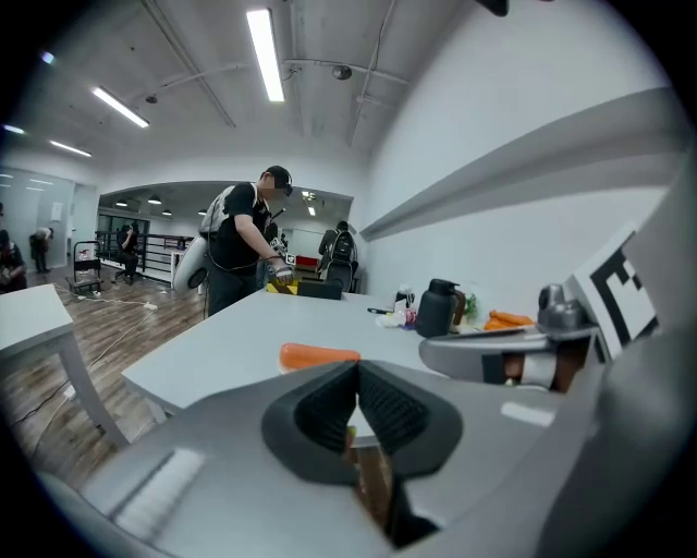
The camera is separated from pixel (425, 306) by 546 mm.
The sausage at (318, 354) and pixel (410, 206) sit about 1273 mm from each other.
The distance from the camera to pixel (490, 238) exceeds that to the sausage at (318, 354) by 317 mm.
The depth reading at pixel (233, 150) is 2228 mm.
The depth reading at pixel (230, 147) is 2199 mm.
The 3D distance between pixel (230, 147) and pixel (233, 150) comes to 124 mm.
